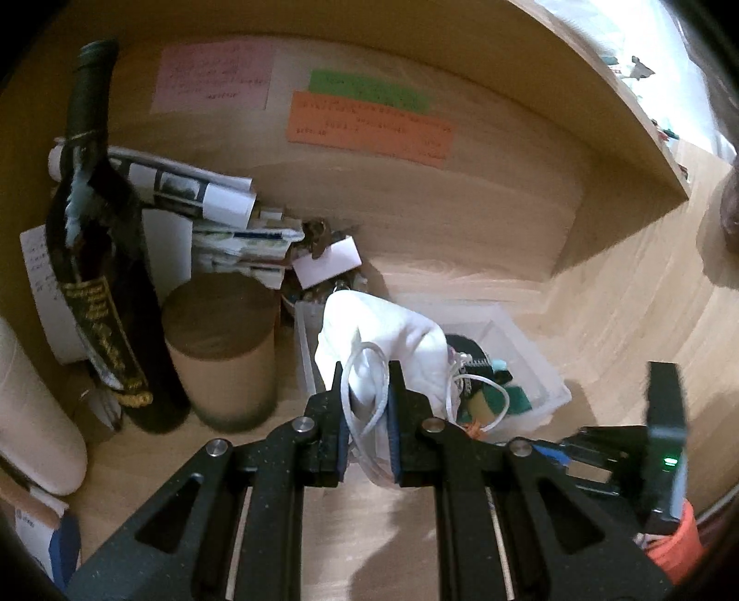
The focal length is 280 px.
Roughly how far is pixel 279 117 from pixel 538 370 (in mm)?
404

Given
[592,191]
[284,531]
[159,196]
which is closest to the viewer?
[284,531]

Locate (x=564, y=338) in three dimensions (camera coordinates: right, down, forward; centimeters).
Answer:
(37.0, 7.3, 44.1)

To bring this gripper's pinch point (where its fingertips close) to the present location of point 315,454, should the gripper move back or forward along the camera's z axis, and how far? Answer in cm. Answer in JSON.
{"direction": "back", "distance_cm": 6.1}

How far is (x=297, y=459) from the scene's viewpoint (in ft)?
0.21

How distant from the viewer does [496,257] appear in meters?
0.44

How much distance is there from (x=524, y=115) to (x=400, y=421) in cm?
43.3

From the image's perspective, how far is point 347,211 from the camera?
343 millimetres

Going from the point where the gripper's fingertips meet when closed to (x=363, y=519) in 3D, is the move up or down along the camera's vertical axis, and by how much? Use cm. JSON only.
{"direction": "down", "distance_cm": 13.6}

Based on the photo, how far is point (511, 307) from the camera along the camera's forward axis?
0.49 meters

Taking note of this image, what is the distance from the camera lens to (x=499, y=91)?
264 millimetres

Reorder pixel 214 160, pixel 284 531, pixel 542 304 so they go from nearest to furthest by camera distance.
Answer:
pixel 284 531
pixel 214 160
pixel 542 304

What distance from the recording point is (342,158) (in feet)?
0.99

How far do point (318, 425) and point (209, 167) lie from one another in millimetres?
315

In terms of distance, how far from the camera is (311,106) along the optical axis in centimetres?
25.7

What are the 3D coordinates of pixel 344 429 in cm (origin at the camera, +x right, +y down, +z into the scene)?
(-0.8, 4.0, 8.1)

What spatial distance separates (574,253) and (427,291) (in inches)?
12.33

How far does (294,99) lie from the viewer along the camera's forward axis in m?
0.25

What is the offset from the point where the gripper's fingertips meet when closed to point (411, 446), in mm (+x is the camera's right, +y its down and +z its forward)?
(12, 6, -59)

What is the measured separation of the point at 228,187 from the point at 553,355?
49.1cm

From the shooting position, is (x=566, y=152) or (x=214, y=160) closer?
(x=214, y=160)

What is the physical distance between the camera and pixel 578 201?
1.338 feet

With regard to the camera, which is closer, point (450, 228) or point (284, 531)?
point (284, 531)

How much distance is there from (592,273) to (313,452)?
54.1cm

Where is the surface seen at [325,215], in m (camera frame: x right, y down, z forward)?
(-0.054, -0.105, 0.339)

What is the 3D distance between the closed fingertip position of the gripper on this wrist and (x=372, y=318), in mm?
26
